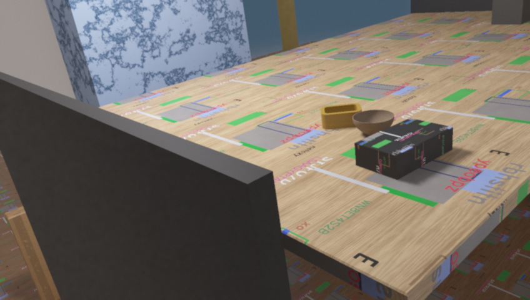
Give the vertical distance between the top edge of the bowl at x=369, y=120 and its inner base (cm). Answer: 3.1
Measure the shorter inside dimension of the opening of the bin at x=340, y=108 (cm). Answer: 4.5
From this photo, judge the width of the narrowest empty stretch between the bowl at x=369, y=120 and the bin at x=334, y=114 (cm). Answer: 1.1
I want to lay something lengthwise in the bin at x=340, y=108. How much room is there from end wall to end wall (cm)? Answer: 6.9
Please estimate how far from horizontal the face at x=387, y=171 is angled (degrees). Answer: 90
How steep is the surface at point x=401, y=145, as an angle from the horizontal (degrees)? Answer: 0
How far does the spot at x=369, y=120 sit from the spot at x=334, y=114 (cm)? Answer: 7.2
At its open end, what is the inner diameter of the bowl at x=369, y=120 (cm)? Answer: 7.7
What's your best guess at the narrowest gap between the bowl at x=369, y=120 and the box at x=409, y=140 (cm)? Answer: 3.5
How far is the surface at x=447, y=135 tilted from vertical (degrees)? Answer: 0
